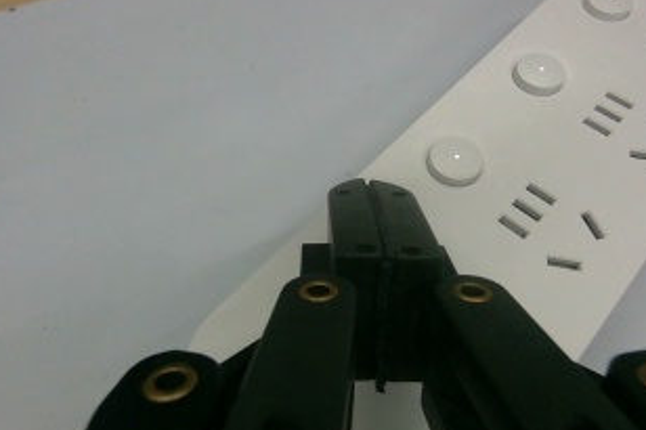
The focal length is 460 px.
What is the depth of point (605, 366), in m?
0.12
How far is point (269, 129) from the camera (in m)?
0.17
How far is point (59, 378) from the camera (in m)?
0.13
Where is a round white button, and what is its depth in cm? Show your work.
Position in the image: (456, 162)
Endpoints: (426, 161), (483, 161)
Apparent size = 483 - 426 = 57 px
Real size ~ 1.5 cm
Distance = focal length * real size / apparent size = 460 * 1.5 / 57 = 12.1 cm
